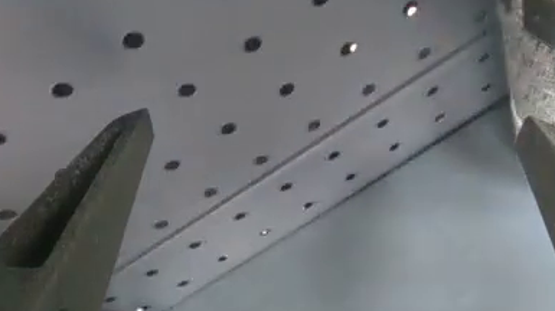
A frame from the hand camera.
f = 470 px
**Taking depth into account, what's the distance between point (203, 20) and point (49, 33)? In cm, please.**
4.0 cm

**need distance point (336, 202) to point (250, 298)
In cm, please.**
6.5 cm

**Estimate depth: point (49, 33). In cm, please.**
12.2 cm

